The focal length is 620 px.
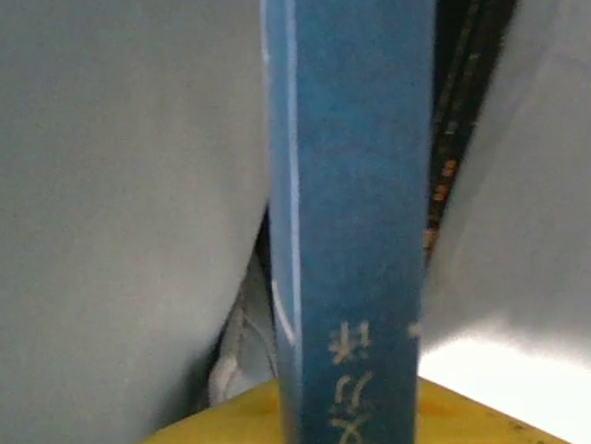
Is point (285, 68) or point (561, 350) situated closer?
point (285, 68)

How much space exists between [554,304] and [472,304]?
42 millimetres

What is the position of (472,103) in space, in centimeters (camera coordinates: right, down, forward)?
(7.6, -5.1, 25.7)

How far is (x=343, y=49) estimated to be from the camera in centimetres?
4.1

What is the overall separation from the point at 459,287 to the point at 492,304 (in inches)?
0.82

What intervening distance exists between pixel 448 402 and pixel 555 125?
0.18 metres

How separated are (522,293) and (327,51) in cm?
22.3

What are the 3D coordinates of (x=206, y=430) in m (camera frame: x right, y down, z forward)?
(-0.010, 0.024, 0.076)

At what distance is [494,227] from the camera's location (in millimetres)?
260

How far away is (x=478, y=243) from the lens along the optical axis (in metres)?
0.27

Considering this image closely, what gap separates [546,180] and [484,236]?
0.04 meters

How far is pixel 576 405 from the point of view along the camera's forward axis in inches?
8.51

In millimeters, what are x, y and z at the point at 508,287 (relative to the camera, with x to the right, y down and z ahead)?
(87, 27, 249)

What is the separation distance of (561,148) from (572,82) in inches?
1.03

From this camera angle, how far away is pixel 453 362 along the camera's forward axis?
0.27 metres

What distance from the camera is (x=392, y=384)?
5.0 centimetres

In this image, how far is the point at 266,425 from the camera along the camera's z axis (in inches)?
3.02

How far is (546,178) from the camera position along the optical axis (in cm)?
23.7

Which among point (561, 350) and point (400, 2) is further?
point (561, 350)

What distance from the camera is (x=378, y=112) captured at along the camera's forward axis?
1.67 inches
